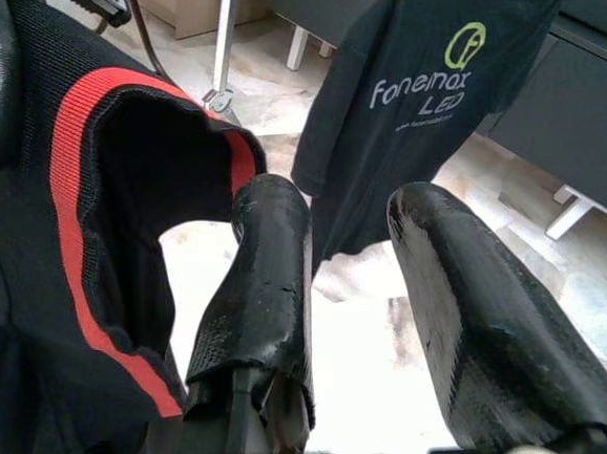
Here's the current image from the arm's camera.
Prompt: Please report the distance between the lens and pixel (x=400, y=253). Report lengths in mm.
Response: Roughly 100 millimeters.

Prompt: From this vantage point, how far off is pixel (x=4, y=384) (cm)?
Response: The depth is 19.5 centimeters.

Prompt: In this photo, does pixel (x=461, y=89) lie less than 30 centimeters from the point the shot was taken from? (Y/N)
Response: N.

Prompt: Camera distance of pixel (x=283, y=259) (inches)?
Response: Around 2.7 inches.

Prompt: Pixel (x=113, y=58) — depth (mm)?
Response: 117 millimeters from the camera.

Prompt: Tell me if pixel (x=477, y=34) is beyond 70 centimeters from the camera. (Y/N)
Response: N.

